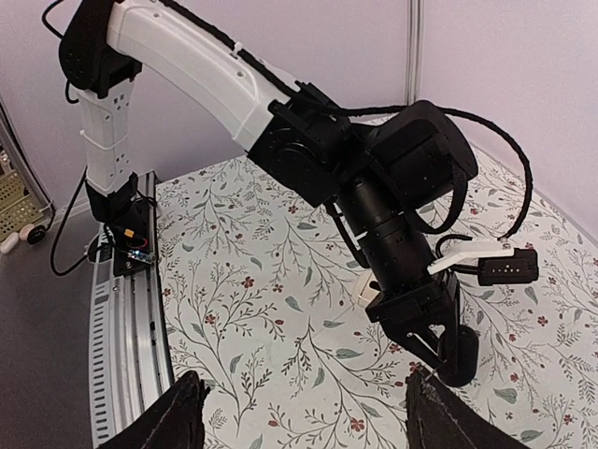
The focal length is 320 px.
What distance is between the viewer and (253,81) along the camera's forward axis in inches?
8.87

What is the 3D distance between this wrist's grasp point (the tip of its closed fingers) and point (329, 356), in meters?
0.285

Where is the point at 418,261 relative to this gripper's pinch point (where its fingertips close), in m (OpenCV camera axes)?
(0.094, -0.021, 0.153)

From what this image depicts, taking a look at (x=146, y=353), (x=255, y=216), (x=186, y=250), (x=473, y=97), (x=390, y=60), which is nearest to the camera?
(x=146, y=353)

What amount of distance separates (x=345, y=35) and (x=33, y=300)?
89.1 centimetres

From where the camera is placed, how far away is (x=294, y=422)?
0.987 feet

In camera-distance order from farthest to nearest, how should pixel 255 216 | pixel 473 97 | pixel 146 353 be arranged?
pixel 473 97
pixel 255 216
pixel 146 353

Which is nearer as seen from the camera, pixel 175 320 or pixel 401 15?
pixel 175 320

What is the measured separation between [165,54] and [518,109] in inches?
25.38

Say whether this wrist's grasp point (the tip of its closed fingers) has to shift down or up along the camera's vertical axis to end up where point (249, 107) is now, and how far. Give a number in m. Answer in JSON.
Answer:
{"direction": "up", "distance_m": 0.138}

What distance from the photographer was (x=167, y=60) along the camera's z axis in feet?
0.737

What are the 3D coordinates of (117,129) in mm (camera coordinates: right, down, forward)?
(-231, -117, 346)

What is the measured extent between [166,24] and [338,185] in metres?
0.192

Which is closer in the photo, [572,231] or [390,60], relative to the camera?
[572,231]

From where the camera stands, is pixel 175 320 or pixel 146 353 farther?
pixel 175 320

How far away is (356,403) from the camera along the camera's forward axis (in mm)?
309

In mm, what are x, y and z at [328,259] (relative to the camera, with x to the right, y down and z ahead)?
(41, 55, 466)

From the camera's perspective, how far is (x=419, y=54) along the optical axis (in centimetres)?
74.1

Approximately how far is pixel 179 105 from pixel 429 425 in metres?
0.715

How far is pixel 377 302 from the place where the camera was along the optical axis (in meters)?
0.253

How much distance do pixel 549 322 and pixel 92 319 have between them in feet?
2.228

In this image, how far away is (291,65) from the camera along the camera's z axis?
680 millimetres

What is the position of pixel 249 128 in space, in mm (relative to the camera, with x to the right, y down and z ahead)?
(-39, -72, 236)

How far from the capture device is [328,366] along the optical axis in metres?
0.347

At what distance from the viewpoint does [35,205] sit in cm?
59.8

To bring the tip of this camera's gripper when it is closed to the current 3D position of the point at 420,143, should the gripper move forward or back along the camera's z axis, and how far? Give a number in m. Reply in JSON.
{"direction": "forward", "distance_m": 0.116}

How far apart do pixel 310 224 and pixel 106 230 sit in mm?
381
